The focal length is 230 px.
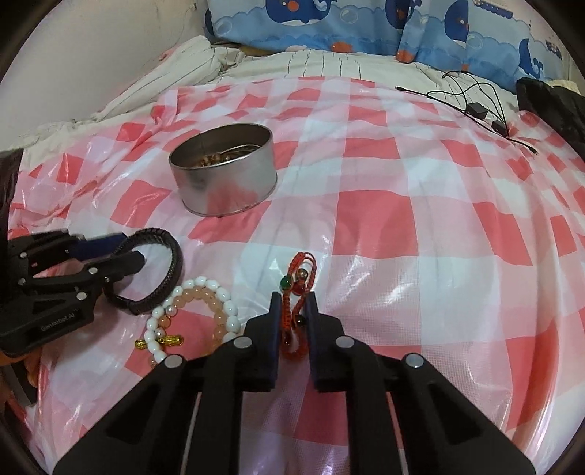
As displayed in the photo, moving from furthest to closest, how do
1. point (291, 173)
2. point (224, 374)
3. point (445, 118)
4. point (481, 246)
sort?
point (445, 118), point (291, 173), point (481, 246), point (224, 374)

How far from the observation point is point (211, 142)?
0.215 metres

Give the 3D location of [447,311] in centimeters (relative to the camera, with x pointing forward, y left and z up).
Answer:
(9.9, -8.4, -3.7)

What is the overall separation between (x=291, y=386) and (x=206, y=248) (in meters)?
0.110

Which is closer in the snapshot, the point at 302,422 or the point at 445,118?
the point at 302,422

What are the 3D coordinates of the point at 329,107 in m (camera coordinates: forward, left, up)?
(0.295, -0.055, 0.210)

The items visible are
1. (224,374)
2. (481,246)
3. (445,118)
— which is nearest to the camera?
(224,374)

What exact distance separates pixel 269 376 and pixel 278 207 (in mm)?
131

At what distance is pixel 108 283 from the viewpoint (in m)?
0.130

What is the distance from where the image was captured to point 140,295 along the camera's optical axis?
13.1cm

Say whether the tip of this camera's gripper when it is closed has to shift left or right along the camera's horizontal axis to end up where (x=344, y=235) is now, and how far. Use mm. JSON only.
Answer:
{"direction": "right", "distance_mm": 31}

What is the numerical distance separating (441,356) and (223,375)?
0.102 meters

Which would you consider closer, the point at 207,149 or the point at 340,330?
the point at 340,330

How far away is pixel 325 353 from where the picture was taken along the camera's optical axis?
0.075 m

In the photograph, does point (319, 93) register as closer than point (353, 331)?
No

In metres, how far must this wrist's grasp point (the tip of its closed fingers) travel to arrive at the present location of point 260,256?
0.038

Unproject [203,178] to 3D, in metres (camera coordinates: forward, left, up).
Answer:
(0.156, 0.068, 0.051)

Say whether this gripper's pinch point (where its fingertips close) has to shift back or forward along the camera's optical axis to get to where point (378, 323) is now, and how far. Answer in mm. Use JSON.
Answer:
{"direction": "back", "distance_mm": 24}

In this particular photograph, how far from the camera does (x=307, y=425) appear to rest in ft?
0.251

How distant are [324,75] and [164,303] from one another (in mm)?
662

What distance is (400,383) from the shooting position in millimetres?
61

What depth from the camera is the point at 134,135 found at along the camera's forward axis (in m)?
0.342

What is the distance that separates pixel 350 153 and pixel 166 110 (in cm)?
39.2

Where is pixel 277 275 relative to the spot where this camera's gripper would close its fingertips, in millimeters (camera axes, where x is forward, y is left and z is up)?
(3, 11, 18)

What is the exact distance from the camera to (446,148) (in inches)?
7.26

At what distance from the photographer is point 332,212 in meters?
0.154

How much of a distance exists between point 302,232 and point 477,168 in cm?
19.0
